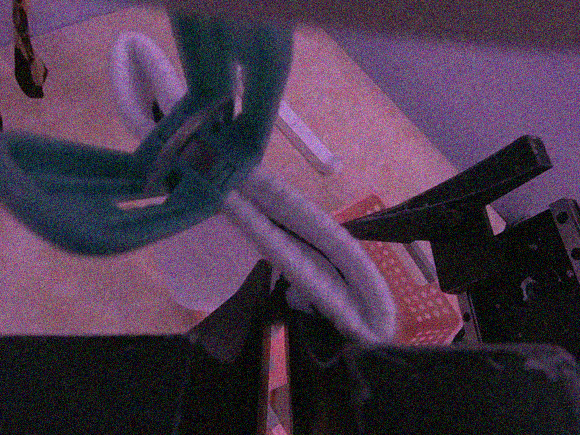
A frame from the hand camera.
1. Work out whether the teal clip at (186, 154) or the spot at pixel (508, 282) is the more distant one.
the spot at pixel (508, 282)
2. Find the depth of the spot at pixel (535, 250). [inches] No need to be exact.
9 inches or so.
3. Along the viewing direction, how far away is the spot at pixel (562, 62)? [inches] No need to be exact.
Estimated at 25 inches.
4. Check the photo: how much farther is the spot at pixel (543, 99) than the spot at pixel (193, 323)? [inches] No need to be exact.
Looks like 10 inches.
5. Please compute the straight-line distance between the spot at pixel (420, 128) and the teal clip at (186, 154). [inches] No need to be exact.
Approximately 30 inches.
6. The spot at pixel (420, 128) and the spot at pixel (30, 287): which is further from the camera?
The spot at pixel (420, 128) is the farther one.
